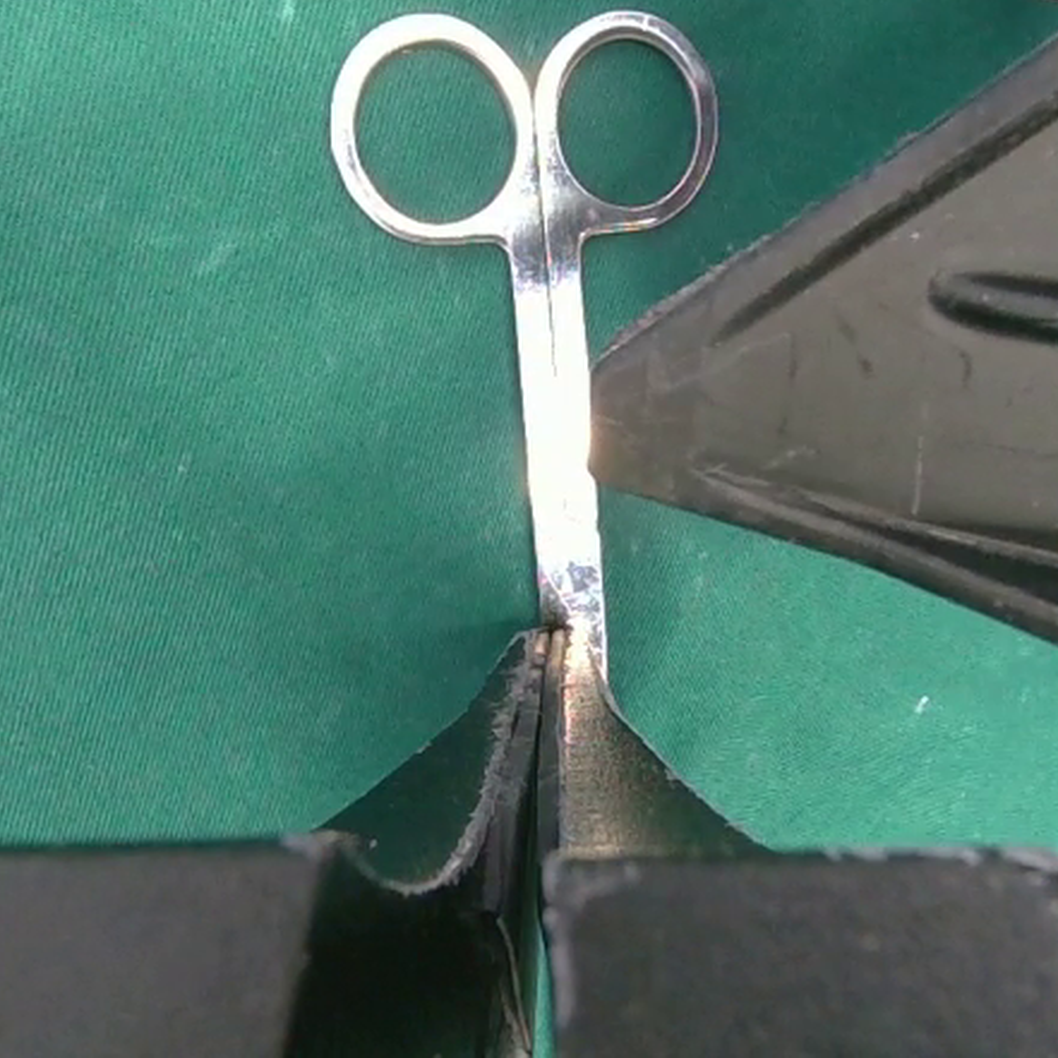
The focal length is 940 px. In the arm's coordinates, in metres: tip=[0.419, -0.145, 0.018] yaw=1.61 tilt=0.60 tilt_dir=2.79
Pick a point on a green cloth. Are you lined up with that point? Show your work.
Green cloth: at (176, 552)
Going straight down, the gripper lands at: (553, 642)
Offset right in the picture: about -0.053 m
Offset up in the picture: about 0.020 m
Picture right, in the arm's axes = (cos(yaw), sin(yaw)) = (cos(1.61), sin(1.61)) = (-0.039, 0.999)
Picture up, in the arm's axes = (-sin(yaw), cos(yaw)) = (-0.999, -0.039)
Move = offset right * picture right + offset up * picture up = -0.053 * (-0.039, 0.999) + 0.020 * (-0.999, -0.039) = (-0.018, -0.054) m
Goal = tip + move = (0.419, -0.145) + (-0.018, -0.054) = (0.401, -0.199) m
Distance to move = sqrt((-0.018)^2 + (-0.054)^2) = 0.057 m
Lined up (within 0.02 m)? 0.057 >= 0.02, so no
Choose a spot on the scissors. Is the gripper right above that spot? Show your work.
Scissors: at (538, 219)
Going straight down, the gripper lands at: (553, 642)
Offset right in the picture: about -0.002 m
Offset up in the picture: about 0.064 m
Picture right, in the arm's axes = (cos(yaw), sin(yaw)) = (cos(1.61), sin(1.61)) = (-0.039, 0.999)
Picture up, in the arm's axes = (-sin(yaw), cos(yaw)) = (-0.999, -0.039)
Move = offset right * picture right + offset up * picture up = -0.002 * (-0.039, 0.999) + 0.064 * (-0.999, -0.039) = (-0.064, -0.004) m
Goal = tip + move = (0.419, -0.145) + (-0.064, -0.004) = (0.355, -0.149) m
Distance to move = sqrt((-0.064)^2 + (-0.004)^2) = 0.064 m
Lined up (within 0.02 m)? 0.064 >= 0.02, so no
